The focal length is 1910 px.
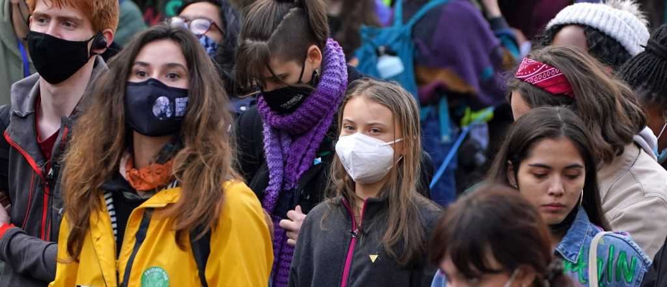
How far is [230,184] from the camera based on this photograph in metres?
7.35

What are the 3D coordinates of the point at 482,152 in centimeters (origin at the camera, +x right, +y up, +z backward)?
(112, -7, -1437)

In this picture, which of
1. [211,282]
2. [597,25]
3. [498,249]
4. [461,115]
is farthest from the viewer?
[461,115]

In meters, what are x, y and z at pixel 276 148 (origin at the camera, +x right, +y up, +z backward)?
(-0.28, -0.02, -9.48)

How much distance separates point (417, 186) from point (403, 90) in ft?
1.52

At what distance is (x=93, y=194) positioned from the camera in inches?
300

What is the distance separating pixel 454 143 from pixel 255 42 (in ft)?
15.6

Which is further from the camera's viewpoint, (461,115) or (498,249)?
(461,115)

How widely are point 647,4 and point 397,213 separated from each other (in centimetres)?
910

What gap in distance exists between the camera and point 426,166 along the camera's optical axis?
9.28m

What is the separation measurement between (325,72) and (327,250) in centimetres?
169

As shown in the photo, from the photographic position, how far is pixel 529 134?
747cm

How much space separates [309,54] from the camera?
9543 millimetres

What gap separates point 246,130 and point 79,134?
2034 millimetres

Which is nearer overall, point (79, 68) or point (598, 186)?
point (598, 186)

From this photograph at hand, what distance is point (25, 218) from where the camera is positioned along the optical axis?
345 inches

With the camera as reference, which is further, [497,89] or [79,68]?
[497,89]

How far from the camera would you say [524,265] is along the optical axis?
18.1 ft

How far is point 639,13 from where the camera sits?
1128 cm

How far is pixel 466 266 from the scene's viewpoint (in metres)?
5.49

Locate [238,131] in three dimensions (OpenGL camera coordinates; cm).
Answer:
(-51, 6, -1012)

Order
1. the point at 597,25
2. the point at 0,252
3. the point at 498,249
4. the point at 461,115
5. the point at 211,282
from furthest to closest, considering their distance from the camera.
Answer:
the point at 461,115 > the point at 597,25 > the point at 0,252 > the point at 211,282 > the point at 498,249

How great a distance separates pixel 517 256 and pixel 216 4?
7309 mm
